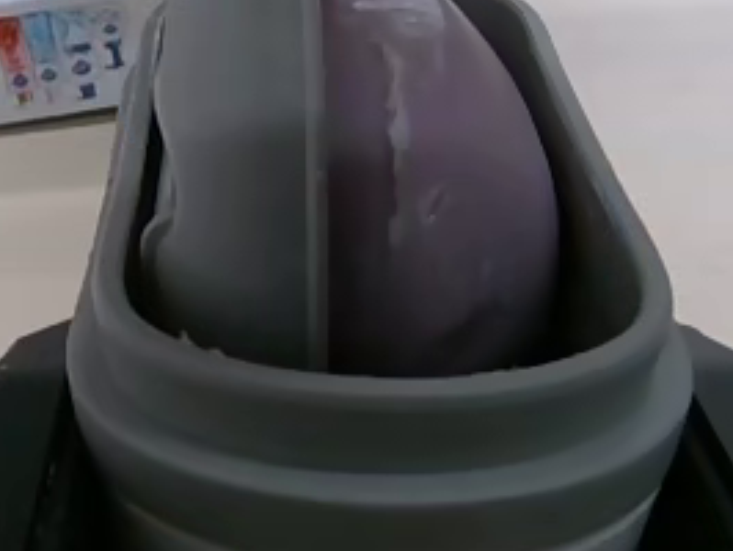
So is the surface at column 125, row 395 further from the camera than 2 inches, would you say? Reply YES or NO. YES
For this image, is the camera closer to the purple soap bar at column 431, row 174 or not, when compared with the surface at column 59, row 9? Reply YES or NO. YES
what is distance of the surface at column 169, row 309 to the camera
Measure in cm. 7.2 centimeters
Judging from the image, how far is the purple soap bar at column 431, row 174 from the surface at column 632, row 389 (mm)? 18 millimeters
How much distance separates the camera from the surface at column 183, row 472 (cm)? 6.4 centimeters
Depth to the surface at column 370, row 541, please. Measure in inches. 2.5 inches
